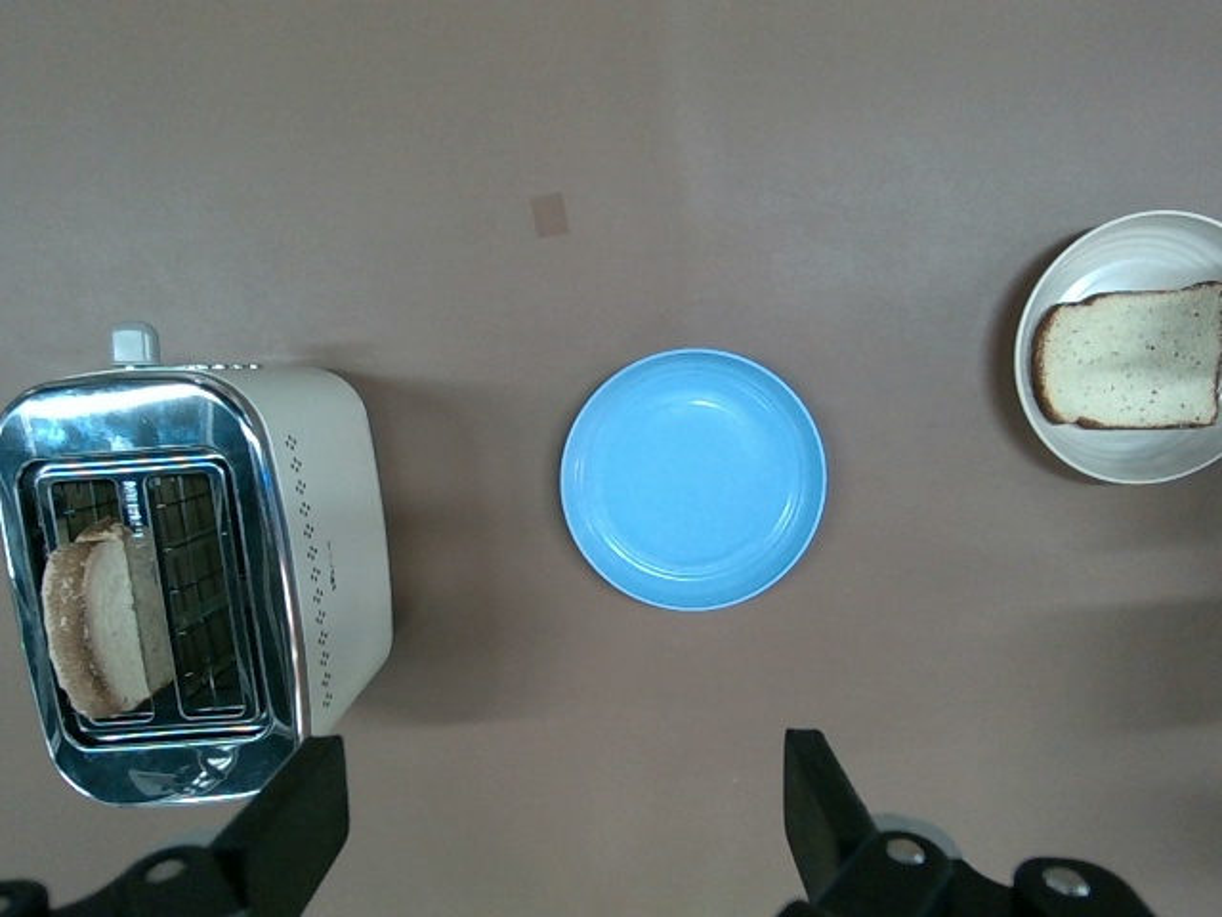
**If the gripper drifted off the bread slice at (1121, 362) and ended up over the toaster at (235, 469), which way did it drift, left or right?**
left

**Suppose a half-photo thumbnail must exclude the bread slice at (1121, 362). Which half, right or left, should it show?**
left

